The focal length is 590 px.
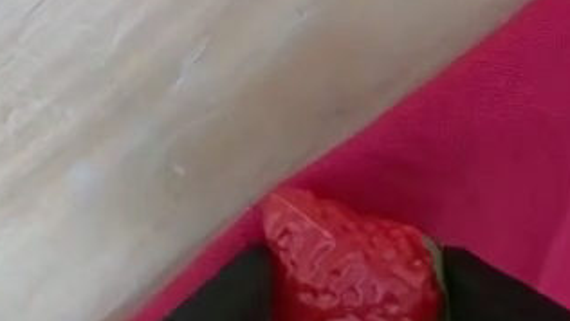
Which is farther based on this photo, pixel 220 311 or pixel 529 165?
pixel 529 165

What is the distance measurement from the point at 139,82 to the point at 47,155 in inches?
0.85

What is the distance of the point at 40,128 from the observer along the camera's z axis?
0.104 m

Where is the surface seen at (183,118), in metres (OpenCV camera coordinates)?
(-0.018, -0.008, 0.106)

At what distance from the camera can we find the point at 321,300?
93mm

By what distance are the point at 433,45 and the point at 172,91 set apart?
4.8cm

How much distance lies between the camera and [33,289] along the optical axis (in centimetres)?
11.4

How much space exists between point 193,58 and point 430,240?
0.052 metres

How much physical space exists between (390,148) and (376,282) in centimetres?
2.5

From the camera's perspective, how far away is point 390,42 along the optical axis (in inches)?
4.12

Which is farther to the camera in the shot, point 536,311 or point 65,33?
point 65,33

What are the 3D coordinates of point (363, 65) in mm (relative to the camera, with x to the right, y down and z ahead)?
(14, -17, 106)

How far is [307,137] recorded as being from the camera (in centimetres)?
10.9

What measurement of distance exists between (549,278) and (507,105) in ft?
0.130

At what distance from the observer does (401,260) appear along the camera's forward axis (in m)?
0.094

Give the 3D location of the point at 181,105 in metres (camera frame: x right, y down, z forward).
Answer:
(-0.018, -0.010, 0.105)

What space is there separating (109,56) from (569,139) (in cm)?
8.4

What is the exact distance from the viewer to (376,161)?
105mm

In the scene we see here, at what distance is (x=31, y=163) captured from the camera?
0.106m

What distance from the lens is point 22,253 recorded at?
11.1cm
